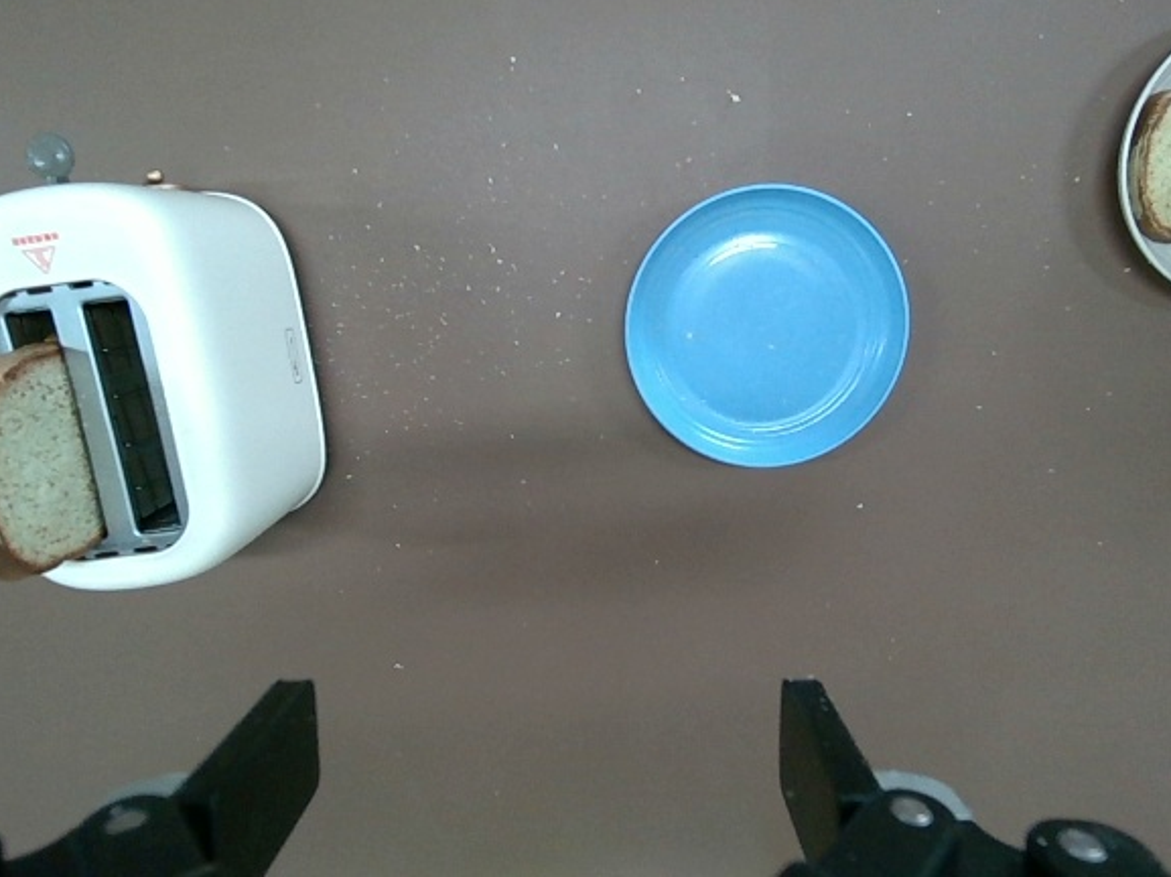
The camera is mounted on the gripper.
Dragging the toaster to the right in the image: toward the centre or away from the centre? toward the centre
Pulling the toaster to centre it in the picture: is the trailing edge its right or left side? left
